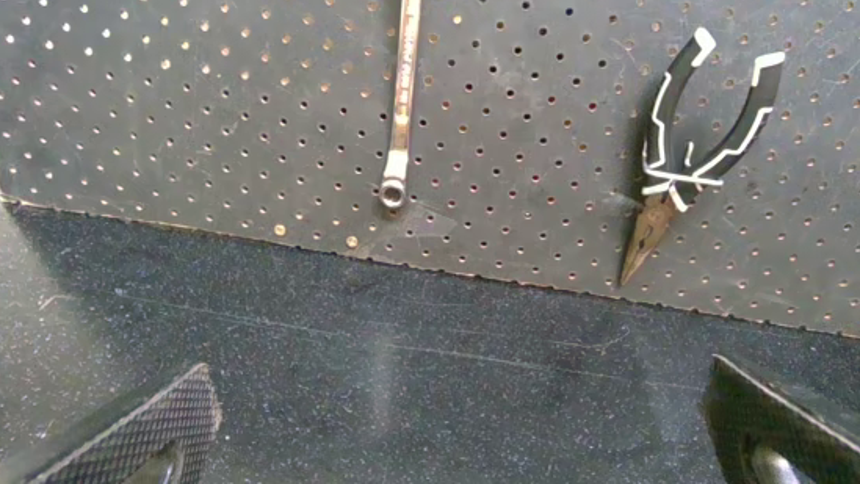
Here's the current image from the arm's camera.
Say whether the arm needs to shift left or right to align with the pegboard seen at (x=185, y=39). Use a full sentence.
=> The lateral correction needed for the pegboard seen at (x=185, y=39) is to the left.
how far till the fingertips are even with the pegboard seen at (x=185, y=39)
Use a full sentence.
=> Ignoring sideways offset, the pegboard seen at (x=185, y=39) is ahead of the fingertips along the tool axis by 9.9 in.
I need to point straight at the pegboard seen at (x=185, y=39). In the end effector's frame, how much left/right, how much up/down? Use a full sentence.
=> Move the gripper 7.2 in to the left and 0.9 in up.
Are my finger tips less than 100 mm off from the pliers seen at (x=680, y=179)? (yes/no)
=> No.
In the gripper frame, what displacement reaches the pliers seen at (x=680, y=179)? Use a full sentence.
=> Move the gripper 4.8 in to the right, 1.7 in down and 8.1 in forward.
